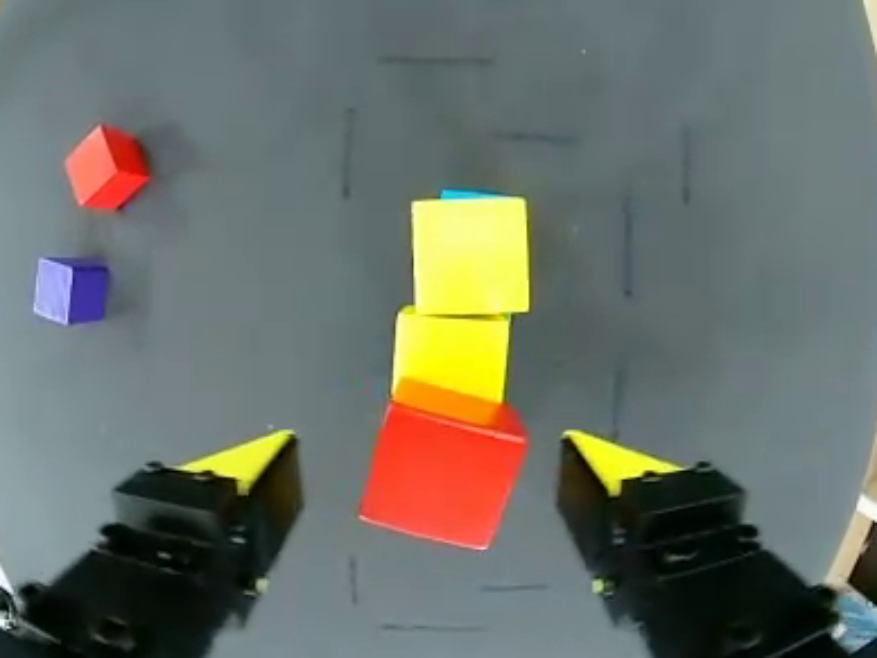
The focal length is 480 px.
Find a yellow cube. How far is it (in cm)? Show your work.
Position in the image: (469, 240)
Opposite edges: (414, 255), (527, 255)
Apparent span = 527 − 414 = 113 px
True span ≈ 2.9 cm
Distance from the camera = focal length × true span / apparent span = 480 × 2.9 / 113 = 12.3 cm
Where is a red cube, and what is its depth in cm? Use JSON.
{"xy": [444, 471], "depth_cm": 9.5}
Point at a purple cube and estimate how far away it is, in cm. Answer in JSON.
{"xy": [73, 286], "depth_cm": 18.4}
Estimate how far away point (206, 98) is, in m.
0.212
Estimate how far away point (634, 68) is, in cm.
21.0
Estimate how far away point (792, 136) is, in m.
0.209
